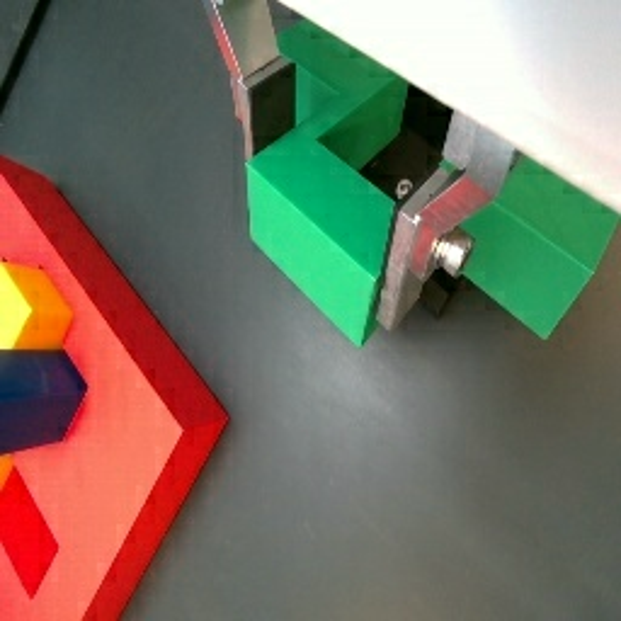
The surface at <471, 435> sits 20.8 cm from the camera.
The distance from the surface at <335, 255> to the surface at <270, 333> is 11.9 cm.
From the camera's viewpoint, the closer of the surface at <270, 534> and the surface at <537, 573> is the surface at <537, 573>.
Weighing the surface at <534, 457> against the surface at <270, 333> for camera distance, the nearer is the surface at <534, 457>.
Relative to the camera, the surface at <103, 406> sits at a depth of 22.3 cm.
Measured in 3D, the distance from the surface at <103, 406> to the surface at <471, 435> is 21.2 cm.
The distance of the surface at <534, 457> from the surface at <270, 534> is about 15.7 cm.
